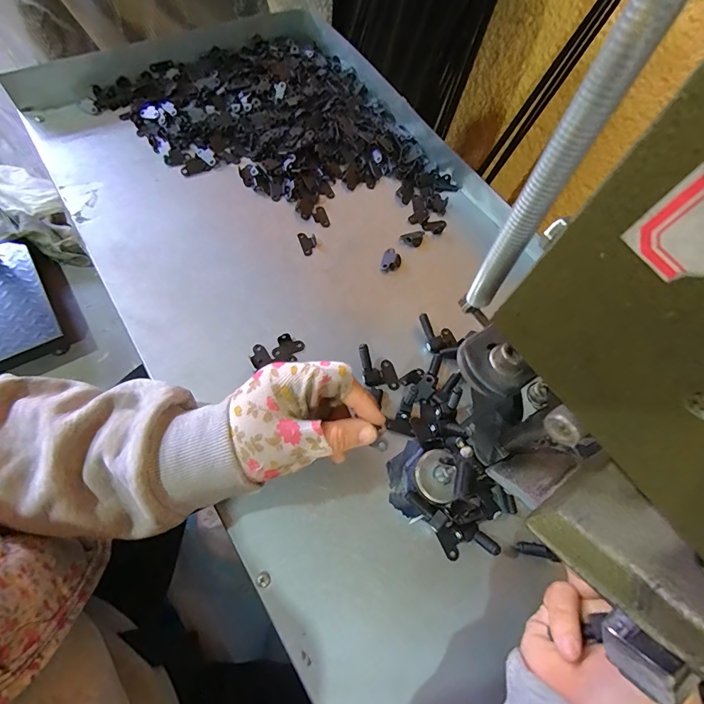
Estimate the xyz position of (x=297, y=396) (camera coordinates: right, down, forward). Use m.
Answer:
(-0.036, 0.029, 0.259)

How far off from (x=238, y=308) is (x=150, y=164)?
0.215 m

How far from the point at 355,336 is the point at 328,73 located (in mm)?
380

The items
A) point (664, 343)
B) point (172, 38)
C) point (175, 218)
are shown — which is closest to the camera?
point (664, 343)

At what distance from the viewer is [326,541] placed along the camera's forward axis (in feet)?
0.986

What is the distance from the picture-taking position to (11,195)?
1278 millimetres

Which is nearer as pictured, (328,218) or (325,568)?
(325,568)

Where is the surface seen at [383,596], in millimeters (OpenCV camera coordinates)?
(23, 175, 288)

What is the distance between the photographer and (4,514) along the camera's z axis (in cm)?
23.7

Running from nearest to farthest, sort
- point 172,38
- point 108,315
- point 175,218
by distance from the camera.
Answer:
point 175,218 < point 172,38 < point 108,315

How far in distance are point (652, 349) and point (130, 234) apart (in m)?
0.447

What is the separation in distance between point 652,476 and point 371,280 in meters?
0.330

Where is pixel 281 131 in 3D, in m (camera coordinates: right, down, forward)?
(-0.084, -0.263, 0.478)

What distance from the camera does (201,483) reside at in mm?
255

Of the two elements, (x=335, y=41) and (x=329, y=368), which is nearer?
(x=329, y=368)

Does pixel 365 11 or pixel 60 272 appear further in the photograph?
pixel 60 272

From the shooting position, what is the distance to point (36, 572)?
232mm

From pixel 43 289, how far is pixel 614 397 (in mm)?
1489

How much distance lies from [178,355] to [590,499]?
0.321 meters

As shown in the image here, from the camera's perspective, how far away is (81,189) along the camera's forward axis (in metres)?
0.425

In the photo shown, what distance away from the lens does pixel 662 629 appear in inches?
4.62

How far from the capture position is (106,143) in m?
0.458

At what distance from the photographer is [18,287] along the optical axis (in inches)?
44.89
